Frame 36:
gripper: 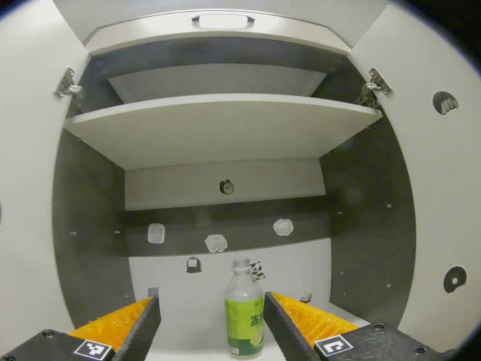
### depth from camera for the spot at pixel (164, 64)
Approximately 31.6 centimetres

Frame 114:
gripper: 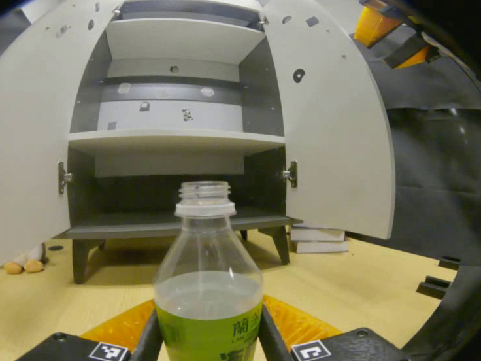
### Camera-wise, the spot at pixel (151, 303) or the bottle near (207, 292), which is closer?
The bottle near (207, 292)

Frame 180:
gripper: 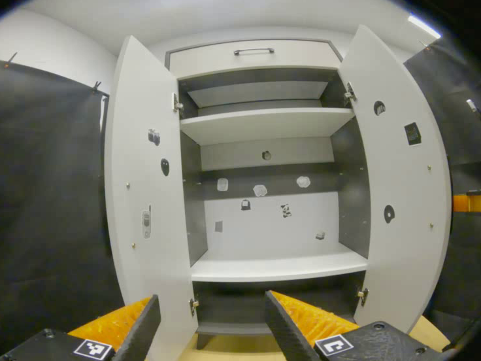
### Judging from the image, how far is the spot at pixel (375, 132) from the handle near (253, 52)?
Approximately 40.5 centimetres

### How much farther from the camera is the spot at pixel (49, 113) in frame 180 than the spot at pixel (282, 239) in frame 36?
16.7 centimetres

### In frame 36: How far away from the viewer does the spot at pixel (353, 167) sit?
Approximately 39.2 centimetres

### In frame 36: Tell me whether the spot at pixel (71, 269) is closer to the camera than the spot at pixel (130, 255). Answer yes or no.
Yes

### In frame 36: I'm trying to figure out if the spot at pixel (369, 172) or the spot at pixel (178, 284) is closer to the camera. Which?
The spot at pixel (369, 172)

